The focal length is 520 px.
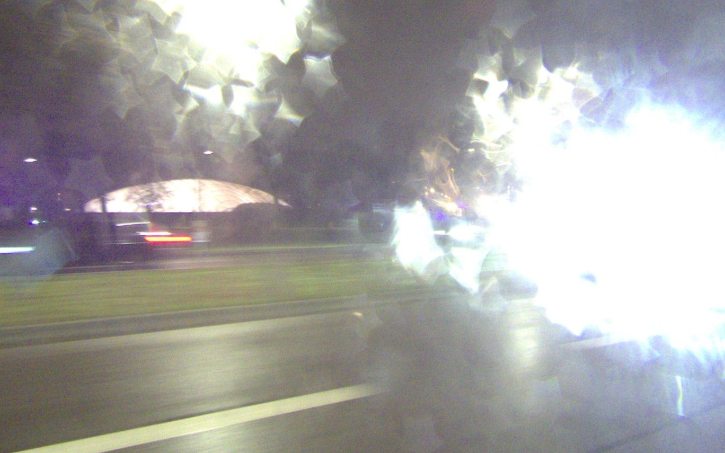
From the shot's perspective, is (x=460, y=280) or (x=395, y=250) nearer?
(x=460, y=280)

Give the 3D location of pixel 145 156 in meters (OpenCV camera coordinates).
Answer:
(-9.03, -2.80, 21.03)

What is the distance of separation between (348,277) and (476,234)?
62.6 feet

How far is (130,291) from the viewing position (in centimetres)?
758

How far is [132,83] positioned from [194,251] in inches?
334

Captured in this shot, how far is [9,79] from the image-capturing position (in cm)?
1917

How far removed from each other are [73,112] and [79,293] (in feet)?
46.2

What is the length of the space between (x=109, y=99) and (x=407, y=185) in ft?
87.5

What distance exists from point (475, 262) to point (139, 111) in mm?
15448

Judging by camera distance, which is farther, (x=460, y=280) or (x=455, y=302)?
(x=460, y=280)

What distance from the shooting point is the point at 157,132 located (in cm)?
2060

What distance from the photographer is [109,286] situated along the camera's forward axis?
792 centimetres

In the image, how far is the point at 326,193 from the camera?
252 feet

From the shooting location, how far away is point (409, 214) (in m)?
42.5

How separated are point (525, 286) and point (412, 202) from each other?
3147 centimetres

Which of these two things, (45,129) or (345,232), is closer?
(45,129)

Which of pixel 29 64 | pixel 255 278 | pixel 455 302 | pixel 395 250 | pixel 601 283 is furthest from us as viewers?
pixel 29 64

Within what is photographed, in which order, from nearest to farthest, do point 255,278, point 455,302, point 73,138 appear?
point 455,302, point 255,278, point 73,138

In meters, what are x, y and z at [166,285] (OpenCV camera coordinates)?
(-3.14, 0.92, 8.18)

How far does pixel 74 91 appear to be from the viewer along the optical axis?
1862cm

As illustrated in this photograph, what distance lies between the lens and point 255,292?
7616 mm

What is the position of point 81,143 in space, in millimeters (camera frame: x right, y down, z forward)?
(-11335, -3218, 20114)

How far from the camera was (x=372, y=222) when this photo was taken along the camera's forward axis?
36.7 meters
